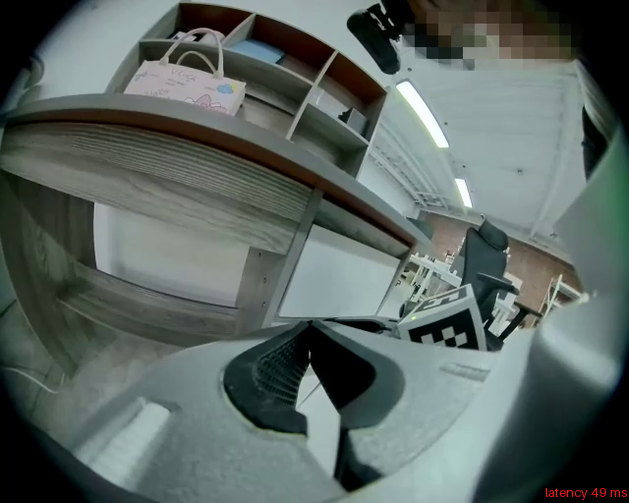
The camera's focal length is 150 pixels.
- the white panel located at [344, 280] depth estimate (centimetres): 20
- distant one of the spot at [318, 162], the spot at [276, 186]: spot at [276, 186]
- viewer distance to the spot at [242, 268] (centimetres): 48
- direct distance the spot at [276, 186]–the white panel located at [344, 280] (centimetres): 15
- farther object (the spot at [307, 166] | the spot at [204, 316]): spot at [204, 316]
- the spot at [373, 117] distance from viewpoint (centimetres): 43
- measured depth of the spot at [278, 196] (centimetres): 13
